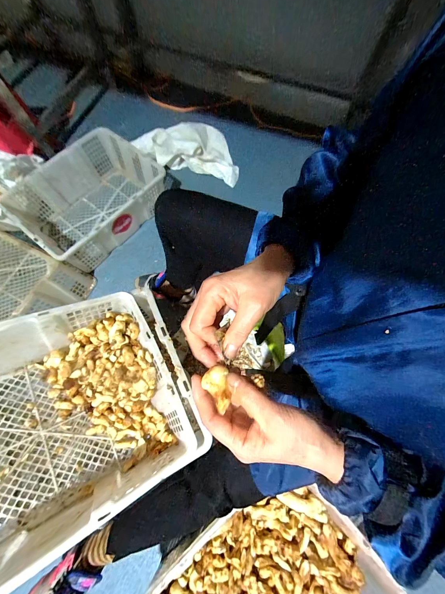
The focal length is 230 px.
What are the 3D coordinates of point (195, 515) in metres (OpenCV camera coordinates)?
(-0.051, 0.407, 0.423)

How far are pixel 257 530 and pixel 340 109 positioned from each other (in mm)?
1118

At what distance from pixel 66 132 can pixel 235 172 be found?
37.36 inches

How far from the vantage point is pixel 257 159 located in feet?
3.190

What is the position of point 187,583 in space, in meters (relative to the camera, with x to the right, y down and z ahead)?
(-0.083, 0.667, 0.525)

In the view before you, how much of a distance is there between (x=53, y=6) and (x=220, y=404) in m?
1.492

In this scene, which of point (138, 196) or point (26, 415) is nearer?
point (26, 415)

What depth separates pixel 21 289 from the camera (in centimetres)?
66.9

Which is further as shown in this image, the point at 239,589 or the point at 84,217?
the point at 84,217

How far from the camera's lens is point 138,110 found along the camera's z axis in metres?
1.237

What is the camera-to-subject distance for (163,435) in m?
0.475

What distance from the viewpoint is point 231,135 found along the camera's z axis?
1.063 meters

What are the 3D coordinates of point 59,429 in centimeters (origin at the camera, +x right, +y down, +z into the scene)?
(-33.6, 27.2, 47.2)

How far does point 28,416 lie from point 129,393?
0.660 ft

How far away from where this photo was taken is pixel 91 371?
49.0 centimetres

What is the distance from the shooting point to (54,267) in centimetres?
68.8

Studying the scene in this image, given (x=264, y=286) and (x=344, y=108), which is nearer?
(x=264, y=286)

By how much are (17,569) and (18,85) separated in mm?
1605

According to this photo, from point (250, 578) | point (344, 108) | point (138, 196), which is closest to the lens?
point (250, 578)

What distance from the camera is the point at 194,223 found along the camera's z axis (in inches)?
18.19

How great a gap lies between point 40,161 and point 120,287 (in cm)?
59.7

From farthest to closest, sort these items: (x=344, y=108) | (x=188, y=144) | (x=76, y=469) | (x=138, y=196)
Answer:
(x=188, y=144) → (x=138, y=196) → (x=344, y=108) → (x=76, y=469)

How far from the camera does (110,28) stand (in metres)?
0.947
